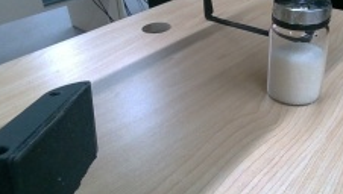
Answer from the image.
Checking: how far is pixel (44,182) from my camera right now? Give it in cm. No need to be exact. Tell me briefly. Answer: About 8 cm.
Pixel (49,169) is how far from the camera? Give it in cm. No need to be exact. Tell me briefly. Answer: 8 cm.
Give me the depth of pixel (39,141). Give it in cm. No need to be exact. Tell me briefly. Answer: About 7 cm from the camera.
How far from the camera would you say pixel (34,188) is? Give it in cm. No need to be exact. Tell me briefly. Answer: 7 cm from the camera.
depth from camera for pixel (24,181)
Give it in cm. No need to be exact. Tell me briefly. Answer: 7 cm or so.
